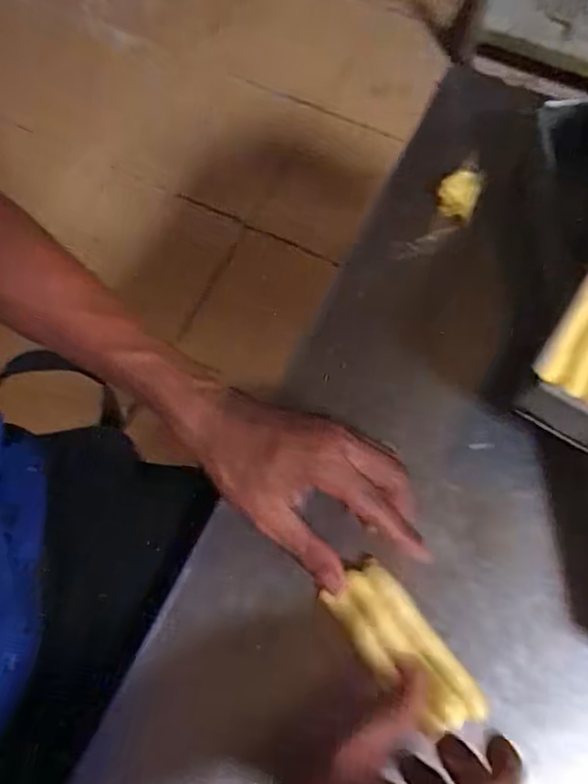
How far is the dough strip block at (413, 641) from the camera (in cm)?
37.1
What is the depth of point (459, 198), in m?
0.465
